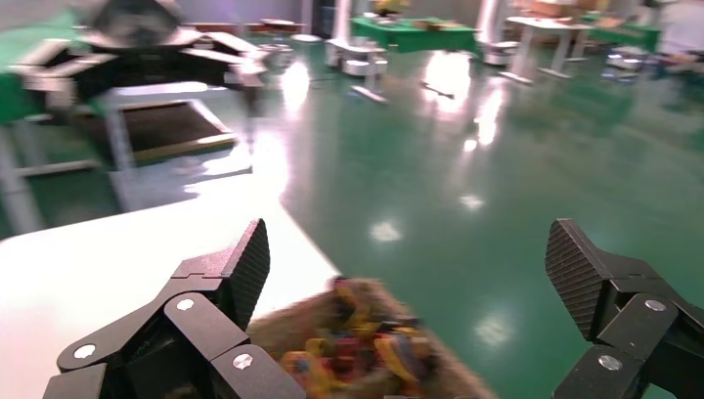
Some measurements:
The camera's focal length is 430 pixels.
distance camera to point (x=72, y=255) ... 88.9cm.
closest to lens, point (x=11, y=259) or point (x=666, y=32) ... Point (x=11, y=259).
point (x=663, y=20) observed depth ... 436.0cm.
